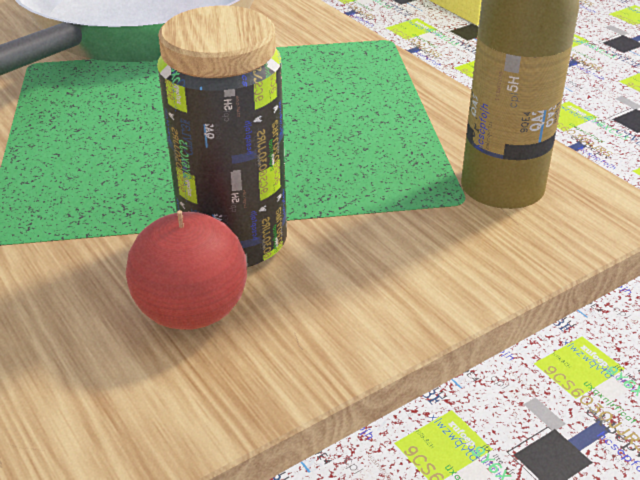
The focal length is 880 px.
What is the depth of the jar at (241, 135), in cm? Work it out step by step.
True span ≈ 6.8 cm
Edges: (167, 138), (283, 134)
Span in pixels = √((283 - 167)² + (138 - 134)²) = 116 px
Depth = focal length · true span / span in pixels = 880 · 6.8 / 116 = 51.6 cm
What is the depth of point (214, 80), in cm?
47.7
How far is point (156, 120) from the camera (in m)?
0.707
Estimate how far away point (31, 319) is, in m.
0.527
